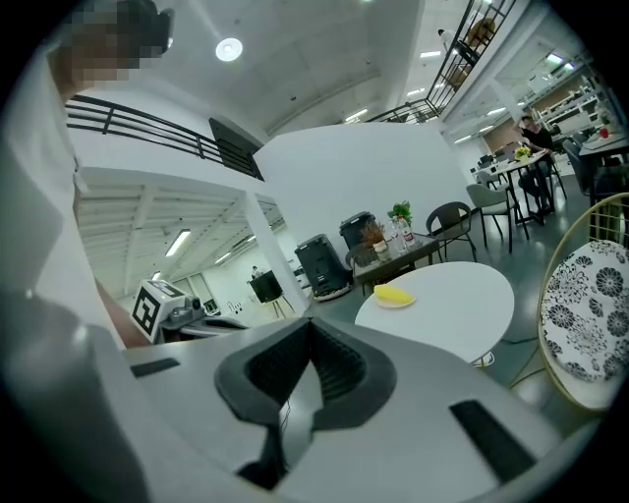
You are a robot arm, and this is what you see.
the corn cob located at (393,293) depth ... 47 cm
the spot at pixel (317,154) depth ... 281 cm
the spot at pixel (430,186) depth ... 228 cm
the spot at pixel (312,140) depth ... 282 cm
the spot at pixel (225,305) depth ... 570 cm
